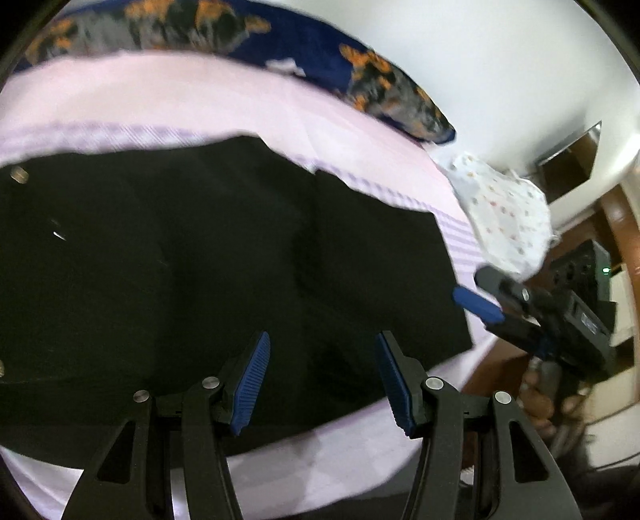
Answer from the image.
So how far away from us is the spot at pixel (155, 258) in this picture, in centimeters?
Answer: It's roughly 12.2 centimeters from the lens.
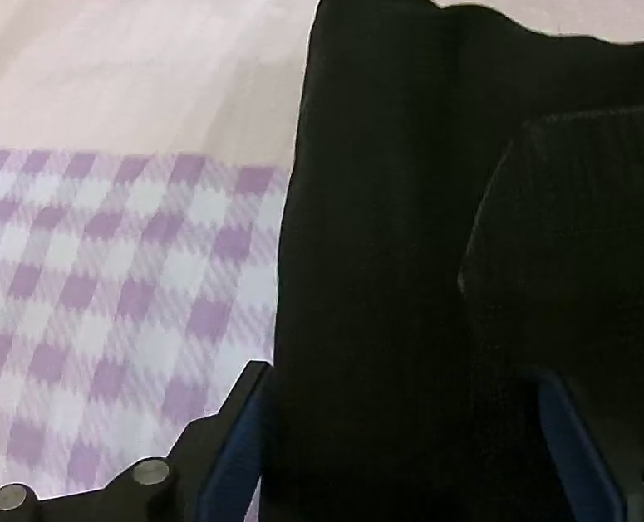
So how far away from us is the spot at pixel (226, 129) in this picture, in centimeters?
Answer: It's roughly 18.6 centimeters from the lens.
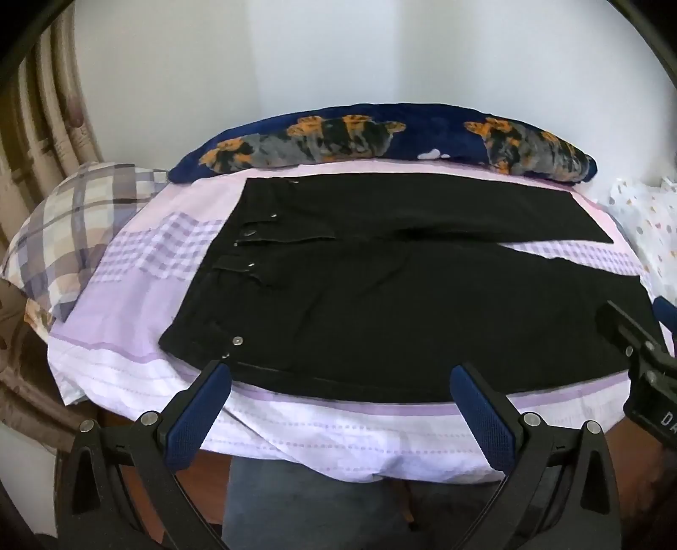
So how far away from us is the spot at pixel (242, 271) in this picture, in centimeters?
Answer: It's roughly 27.9 centimeters from the lens.
